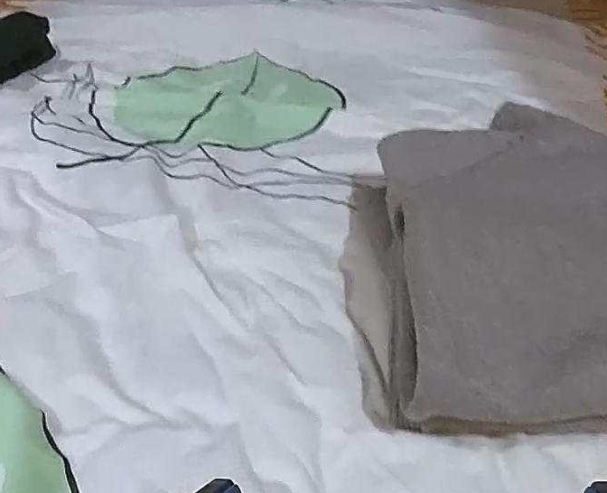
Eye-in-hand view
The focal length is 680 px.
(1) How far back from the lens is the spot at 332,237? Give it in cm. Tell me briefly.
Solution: The camera sees the spot at 332,237 at a depth of 42.4 centimetres.
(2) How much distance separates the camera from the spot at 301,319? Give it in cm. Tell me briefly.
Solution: The spot at 301,319 lies at roughly 36.0 centimetres from the camera.
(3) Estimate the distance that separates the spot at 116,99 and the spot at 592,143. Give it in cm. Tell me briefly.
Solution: The 3D distance between the spot at 116,99 and the spot at 592,143 comes to 42.3 centimetres.
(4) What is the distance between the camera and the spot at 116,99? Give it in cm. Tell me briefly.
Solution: From where the picture was taken, the spot at 116,99 is about 61.0 centimetres away.
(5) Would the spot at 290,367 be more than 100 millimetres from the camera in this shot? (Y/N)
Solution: Y.
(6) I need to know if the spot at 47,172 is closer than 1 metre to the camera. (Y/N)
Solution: Y.
